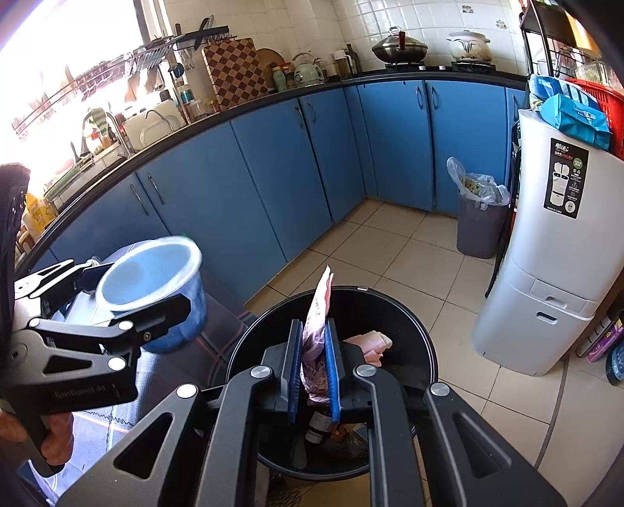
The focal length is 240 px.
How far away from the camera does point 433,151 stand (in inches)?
37.85

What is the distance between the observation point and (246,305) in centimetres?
106.7

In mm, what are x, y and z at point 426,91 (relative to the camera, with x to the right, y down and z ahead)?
(512, -774, 771)

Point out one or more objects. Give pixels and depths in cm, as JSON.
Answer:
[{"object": "crumpled pink-and-white paper wrapper", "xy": [318, 312], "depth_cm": 12.3}, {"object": "bottle", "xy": [320, 422], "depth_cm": 34.6}, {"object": "plastic bag", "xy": [494, 194], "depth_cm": 71.5}, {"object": "black bin", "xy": [413, 332], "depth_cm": 23.1}]

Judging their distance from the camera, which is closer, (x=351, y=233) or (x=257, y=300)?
(x=257, y=300)

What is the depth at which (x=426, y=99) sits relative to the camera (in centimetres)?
79.8

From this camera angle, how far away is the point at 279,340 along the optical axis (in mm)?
304

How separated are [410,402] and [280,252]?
3.461 ft

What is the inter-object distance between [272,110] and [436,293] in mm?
982

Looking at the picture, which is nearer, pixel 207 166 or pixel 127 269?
pixel 127 269

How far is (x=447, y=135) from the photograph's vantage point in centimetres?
86.1

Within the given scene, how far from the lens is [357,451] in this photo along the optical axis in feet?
1.017

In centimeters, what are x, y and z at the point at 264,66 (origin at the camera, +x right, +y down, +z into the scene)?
(-28.6, -118.8, 104.9)

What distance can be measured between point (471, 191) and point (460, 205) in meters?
0.088

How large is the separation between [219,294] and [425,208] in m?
1.193

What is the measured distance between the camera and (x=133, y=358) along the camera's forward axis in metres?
0.080

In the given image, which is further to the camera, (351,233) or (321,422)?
(351,233)

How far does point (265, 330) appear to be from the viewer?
11.34 inches
